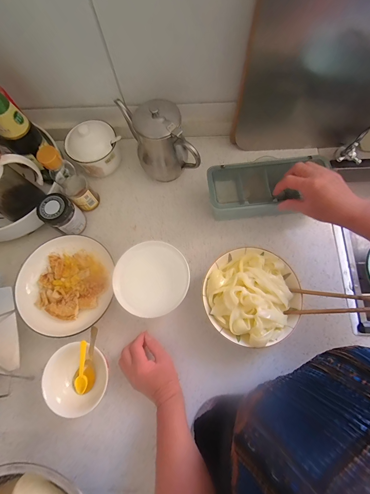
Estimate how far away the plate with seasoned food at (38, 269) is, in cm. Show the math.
Opposite edges: (64, 235), (64, 337)
Real size across the line of sight ≈ 21.3 cm
Size in pixels = 337 − 235 = 102 px
Focal length ≈ 240 px
Distance from the camera = focal length × real size / size in pixels = 240 × 21.3 / 102 = 50.1 cm
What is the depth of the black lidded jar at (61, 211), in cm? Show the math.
Opposite edges: (42, 200), (83, 231)
Real size across the line of sight ≈ 11.1 cm
Size in pixels = √((83 − 42)² + (231 − 200)²) = 51 px
Distance from the camera = focal length × real size / size in pixels = 240 × 11.1 / 51 = 52.2 cm
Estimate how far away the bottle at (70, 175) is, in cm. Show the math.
Opposite edges: (39, 149), (97, 207)
Real size across the line of sight ≈ 16.7 cm
Size in pixels = √((97 − 39)² + (207 − 149)²) = 82 px
Distance from the camera = focal length × real size / size in pixels = 240 × 16.7 / 82 = 48.9 cm
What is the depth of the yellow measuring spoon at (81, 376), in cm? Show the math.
Opposite edges: (81, 341), (81, 394)
Real size across the line of sight ≈ 9.7 cm
Size in pixels = 394 − 341 = 53 px
Distance from the camera = focal length × real size / size in pixels = 240 × 9.7 / 53 = 43.9 cm
